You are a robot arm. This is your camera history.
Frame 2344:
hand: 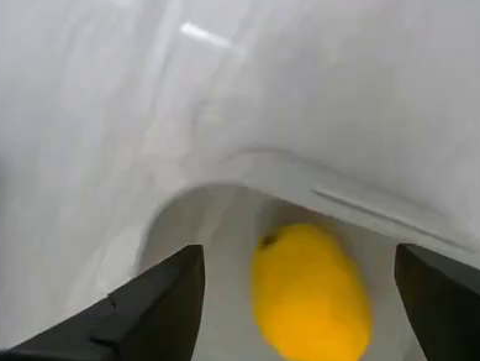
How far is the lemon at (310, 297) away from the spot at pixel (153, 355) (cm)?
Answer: 8.9
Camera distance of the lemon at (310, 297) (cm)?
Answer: 15.1
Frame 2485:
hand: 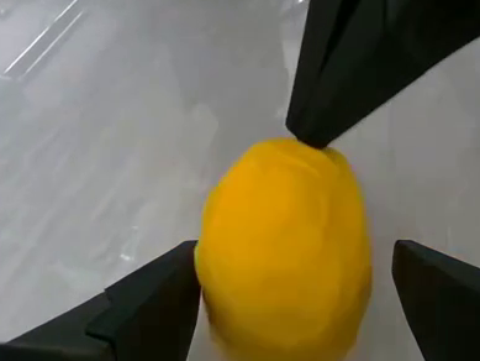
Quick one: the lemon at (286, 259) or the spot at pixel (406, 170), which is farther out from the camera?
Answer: spot at pixel (406, 170)
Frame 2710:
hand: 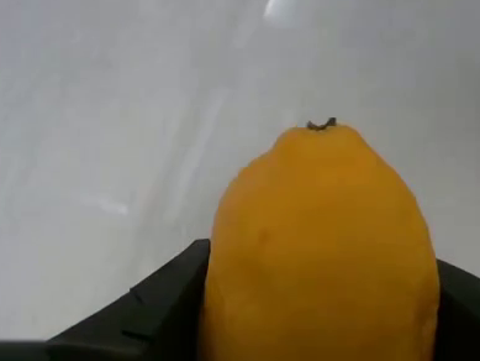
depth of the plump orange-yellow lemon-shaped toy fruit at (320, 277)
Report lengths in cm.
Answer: 6.7
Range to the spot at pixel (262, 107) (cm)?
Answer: 22.9
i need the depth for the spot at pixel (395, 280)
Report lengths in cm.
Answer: 6.8
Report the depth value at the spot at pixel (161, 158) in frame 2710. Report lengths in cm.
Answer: 22.6
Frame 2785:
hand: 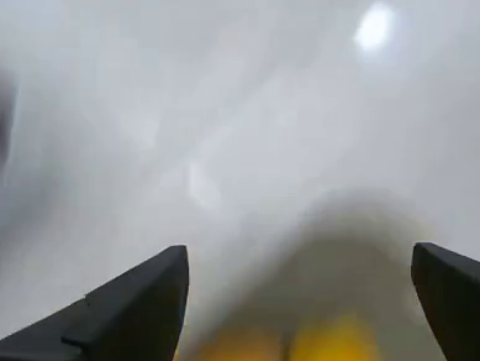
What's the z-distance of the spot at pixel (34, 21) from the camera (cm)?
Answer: 20.8
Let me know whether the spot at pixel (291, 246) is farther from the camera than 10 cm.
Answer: Yes
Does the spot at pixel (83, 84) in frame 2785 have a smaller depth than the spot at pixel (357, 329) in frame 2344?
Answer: No
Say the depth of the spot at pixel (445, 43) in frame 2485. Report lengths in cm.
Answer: 9.7
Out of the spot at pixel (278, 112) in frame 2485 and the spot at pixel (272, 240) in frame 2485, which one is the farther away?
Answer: spot at pixel (278, 112) in frame 2485
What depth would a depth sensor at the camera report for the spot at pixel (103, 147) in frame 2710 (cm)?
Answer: 22.6
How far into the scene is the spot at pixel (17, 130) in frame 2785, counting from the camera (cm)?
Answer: 20.2
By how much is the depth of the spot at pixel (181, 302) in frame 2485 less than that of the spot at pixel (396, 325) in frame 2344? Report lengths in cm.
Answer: 11.1
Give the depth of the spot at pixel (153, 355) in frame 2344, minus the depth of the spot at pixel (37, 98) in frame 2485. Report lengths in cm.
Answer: -12.3
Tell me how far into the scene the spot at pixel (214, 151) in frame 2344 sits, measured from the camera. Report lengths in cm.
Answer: 18.4
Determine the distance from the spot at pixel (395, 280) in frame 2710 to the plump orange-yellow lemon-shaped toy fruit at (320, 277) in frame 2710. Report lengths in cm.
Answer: 1.4
